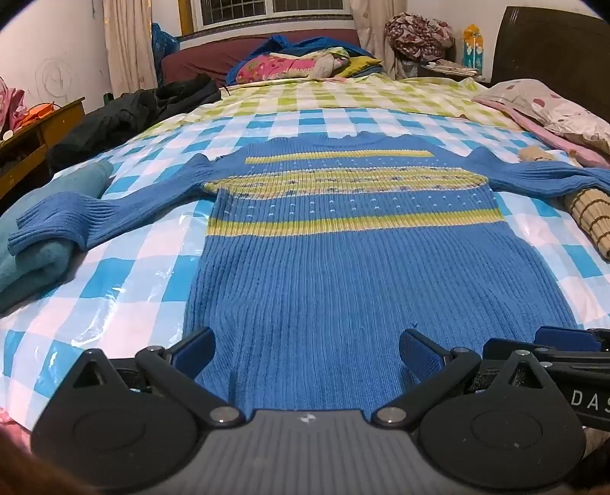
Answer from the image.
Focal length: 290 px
Comparing point 456,331 and point 490,200, the smaller distance from the camera belongs to point 456,331.
Comparing point 178,178 and the checked sheet near 126,289, the smaller distance from the camera belongs to the checked sheet near 126,289.
Comparing point 398,162 and point 262,244, the smaller distance from the camera belongs to point 262,244.
Comparing point 111,286 and point 271,113, the smaller distance from the camera belongs to point 111,286.
